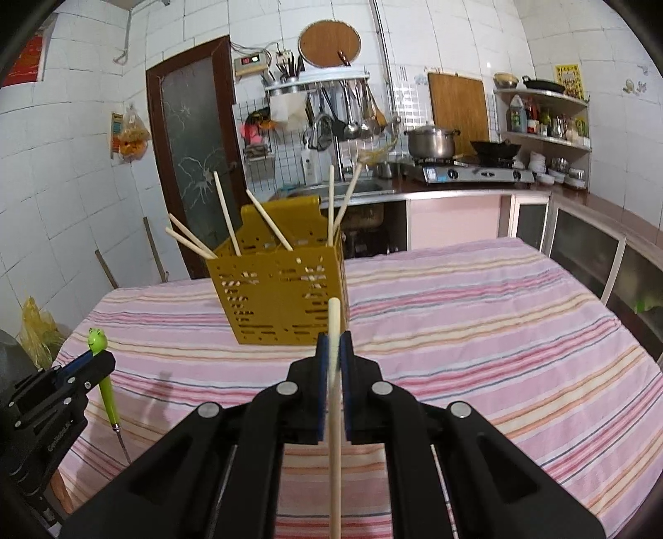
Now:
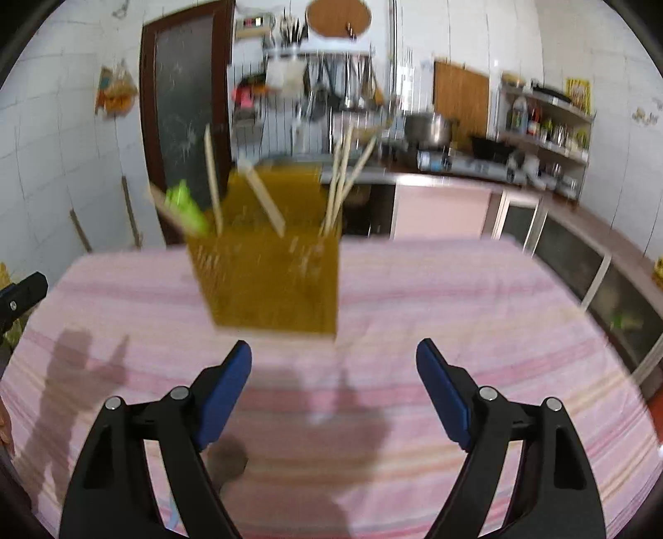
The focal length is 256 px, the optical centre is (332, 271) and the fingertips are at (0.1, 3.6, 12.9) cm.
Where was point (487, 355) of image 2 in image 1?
[492, 347]
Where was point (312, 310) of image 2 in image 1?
[323, 319]
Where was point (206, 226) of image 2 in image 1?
[225, 252]
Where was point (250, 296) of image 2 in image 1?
[266, 312]
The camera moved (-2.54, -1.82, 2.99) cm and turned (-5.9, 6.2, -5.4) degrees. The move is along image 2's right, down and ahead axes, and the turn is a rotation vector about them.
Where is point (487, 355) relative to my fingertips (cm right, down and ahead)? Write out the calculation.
In image 1: (492, 347)
Lens distortion: noticeable, but triangulation still works here
With the camera's turn undone = (492, 347) rotated by (5.9, -6.2, 5.4) degrees = (446, 328)
Parallax in x = 446 − 487 = -41 px
Pixels from centre = 446 − 332 = 114 px
Depth = (focal length × move right − pixels from centre × move ahead) / parallax = (256 × (-2.54) − 114 × 2.99) / (-41) = (-650.24 − 340.86) / (-41) = -991.1 / (-41) = 24.2 cm
Right of the camera ≈ 17.6 cm
Down from the camera ≈ 9.6 cm
From the fingertips = (right, down, depth) − fingertips = (17.6, 9.6, 24.2) − (0.1, 3.6, 12.9) = (17.5, 6.0, 11.3) cm
Would the fingertips close on that exact spot? no
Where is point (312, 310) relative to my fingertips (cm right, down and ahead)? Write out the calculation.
In image 1: (323, 319)
Lens distortion: small
With the camera's turn undone = (323, 319) rotated by (5.9, -6.2, 5.4) degrees = (292, 290)
Parallax in x = 292 − 312 = -20 px
Pixels from centre = 292 − 332 = -40 px
Depth = (focal length × move right − pixels from centre × move ahead) / parallax = (256 × (-2.54) − (-40) × 2.99) / (-20) = (-650.24 − (-119.6)) / (-20) = -530.64 / (-20) = 26.5 cm
Right of the camera = (x − centre x) × depth / focal length = (312 − 332) × 26.5 / 256 = -2.1 cm
Down from the camera = (y − centre y) × depth / focal length = (310 − 271) × 26.5 / 256 = 4.0 cm
From the fingertips = (right, down, depth) − fingertips = (-2.1, 4.0, 26.5) − (0.1, 3.6, 12.9) = (-2.2, 0.4, 13.6) cm
Would the fingertips close on that exact spot? no
